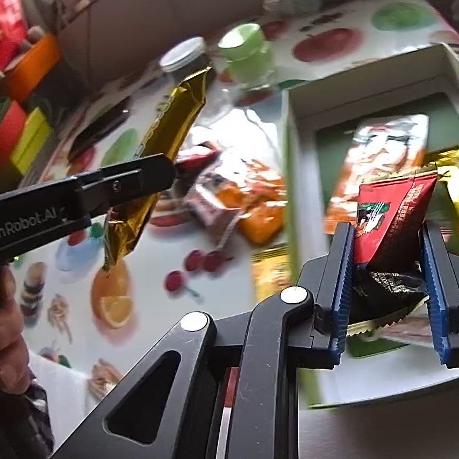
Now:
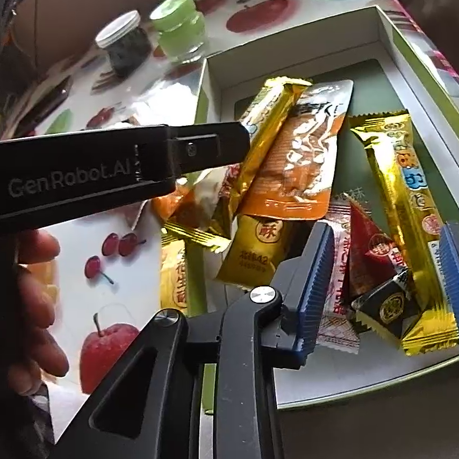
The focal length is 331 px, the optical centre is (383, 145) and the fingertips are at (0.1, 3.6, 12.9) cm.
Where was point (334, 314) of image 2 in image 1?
[424, 316]
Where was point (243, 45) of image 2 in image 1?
[320, 79]
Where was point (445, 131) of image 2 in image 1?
out of view
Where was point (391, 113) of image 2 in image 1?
out of view
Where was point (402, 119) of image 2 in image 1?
out of view
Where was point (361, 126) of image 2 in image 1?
[438, 160]
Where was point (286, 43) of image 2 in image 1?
[360, 78]
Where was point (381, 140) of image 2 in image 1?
[452, 173]
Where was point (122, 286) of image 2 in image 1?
[207, 298]
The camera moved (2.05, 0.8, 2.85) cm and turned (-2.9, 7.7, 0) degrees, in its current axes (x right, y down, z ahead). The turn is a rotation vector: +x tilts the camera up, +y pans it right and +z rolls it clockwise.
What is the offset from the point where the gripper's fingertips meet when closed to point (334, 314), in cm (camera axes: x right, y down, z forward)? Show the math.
Match in image 1: (424, 316)
Lens distortion: too large to triangulate
Estimated depth ≈ 12.4 cm
Right of the camera ≈ -2.1 cm
Down from the camera ≈ 7.1 cm
From the fingertips = (right, down, depth) − fingertips = (-2.1, 7.1, 12.4) − (0.1, 3.6, 12.9) = (-2.2, 3.5, -0.5) cm
Is that point where the fingertips would close? no
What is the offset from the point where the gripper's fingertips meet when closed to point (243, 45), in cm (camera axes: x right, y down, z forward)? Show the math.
Match in image 1: (320, 79)
Lens distortion: too large to triangulate
Estimated depth ≈ 23.6 cm
Right of the camera ≈ -11.1 cm
Down from the camera ≈ -7.8 cm
From the fingertips = (right, down, depth) − fingertips = (-11.1, -7.8, 23.6) − (0.1, 3.6, 12.9) = (-11.2, -11.4, 10.7) cm
Is that point where the fingertips would close? no
